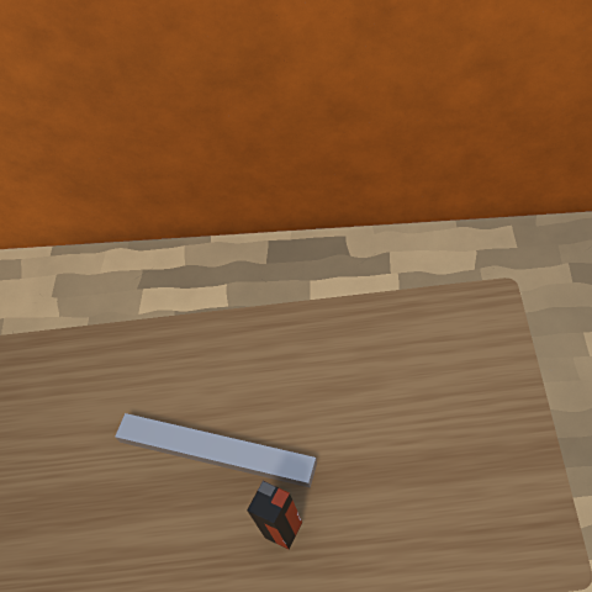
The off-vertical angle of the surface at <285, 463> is 90 deg.
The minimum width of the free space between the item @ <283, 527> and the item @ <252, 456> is 0.025 metres.
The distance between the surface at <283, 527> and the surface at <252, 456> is 0.087 metres.
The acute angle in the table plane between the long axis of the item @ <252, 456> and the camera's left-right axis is 16 deg.
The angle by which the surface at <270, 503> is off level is 0 deg.
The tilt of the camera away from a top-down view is 32 deg.
